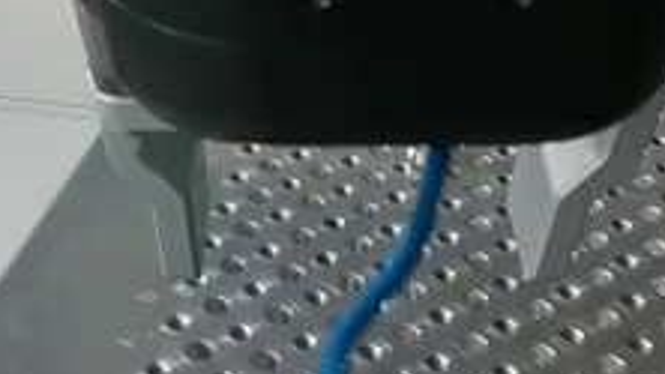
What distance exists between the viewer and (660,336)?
28.6 cm

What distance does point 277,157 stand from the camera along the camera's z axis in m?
0.354

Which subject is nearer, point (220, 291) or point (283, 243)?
point (220, 291)

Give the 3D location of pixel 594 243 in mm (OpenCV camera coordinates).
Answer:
(92, 20, 325)

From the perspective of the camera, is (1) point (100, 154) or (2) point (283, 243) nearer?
(2) point (283, 243)

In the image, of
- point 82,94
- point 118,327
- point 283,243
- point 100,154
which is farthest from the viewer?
point 82,94

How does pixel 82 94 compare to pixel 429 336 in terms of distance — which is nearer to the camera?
pixel 429 336

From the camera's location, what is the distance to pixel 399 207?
33.1 cm

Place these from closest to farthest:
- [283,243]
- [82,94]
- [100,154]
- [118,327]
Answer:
1. [118,327]
2. [283,243]
3. [100,154]
4. [82,94]

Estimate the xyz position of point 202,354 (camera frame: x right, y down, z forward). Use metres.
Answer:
(-0.039, 0.050, 0.271)

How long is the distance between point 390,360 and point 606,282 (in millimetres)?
85

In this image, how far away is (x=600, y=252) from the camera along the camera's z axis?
12.48 inches

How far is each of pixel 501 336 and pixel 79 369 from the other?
127 mm

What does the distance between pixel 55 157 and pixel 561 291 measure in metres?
1.313

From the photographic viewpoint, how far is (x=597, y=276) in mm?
310

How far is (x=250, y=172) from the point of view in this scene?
345 millimetres

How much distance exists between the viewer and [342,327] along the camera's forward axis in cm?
27.8

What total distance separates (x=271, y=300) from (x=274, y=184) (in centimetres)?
6.3

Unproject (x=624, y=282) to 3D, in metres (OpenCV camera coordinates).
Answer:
(0.096, 0.032, 0.305)

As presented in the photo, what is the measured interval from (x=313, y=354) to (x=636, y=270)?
0.117m

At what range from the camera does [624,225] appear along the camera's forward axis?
1.091 feet

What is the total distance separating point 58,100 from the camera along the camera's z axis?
158.1 cm

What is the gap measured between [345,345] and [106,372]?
0.232ft
